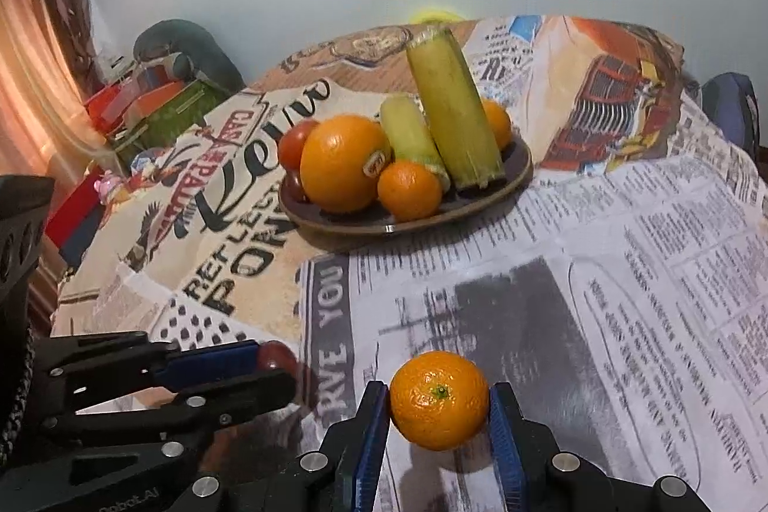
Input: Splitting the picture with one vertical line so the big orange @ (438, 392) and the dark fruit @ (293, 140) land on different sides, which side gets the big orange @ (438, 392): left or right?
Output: right
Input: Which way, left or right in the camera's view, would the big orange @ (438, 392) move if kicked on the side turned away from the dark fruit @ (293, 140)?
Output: left
